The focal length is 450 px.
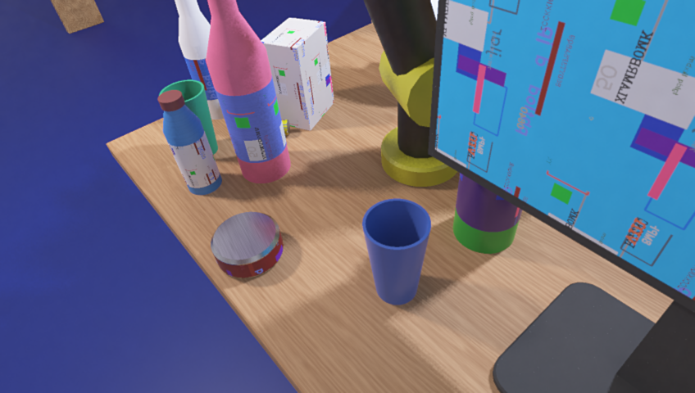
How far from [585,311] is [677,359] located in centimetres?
11.2

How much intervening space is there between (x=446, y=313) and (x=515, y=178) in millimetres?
184

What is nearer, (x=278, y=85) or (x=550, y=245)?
(x=550, y=245)

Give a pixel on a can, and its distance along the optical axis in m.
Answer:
(247, 245), 0.533 m

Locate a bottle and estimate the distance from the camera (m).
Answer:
(188, 144), 0.593 m

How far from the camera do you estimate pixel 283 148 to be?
2.126 feet

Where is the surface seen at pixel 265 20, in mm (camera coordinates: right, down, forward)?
(-490, -1056, 2682)

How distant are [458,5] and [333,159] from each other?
0.381 meters

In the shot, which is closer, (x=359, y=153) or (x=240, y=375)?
(x=359, y=153)

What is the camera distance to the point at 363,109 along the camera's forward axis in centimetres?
78.3

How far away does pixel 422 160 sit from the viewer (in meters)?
0.619

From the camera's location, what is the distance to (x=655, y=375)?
382 millimetres

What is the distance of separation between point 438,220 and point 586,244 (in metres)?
0.239

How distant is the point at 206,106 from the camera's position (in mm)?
668

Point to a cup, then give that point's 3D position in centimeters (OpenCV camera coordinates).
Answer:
(397, 262), at (4.8, 6.4, 43.1)

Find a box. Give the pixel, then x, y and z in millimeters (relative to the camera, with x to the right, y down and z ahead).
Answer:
(301, 70), at (-70, -189, 672)

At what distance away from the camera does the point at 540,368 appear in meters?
0.427

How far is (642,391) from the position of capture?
0.404 m

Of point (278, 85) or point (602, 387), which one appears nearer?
point (602, 387)

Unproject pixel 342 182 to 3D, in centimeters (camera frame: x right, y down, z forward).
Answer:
(-0.8, -2.1, 65.2)

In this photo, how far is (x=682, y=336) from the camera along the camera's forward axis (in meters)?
0.341
